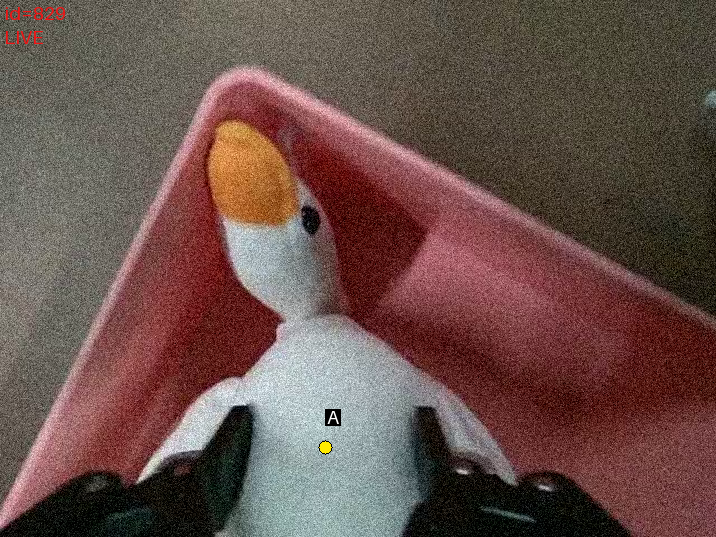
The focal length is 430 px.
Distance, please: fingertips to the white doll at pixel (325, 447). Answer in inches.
1.0
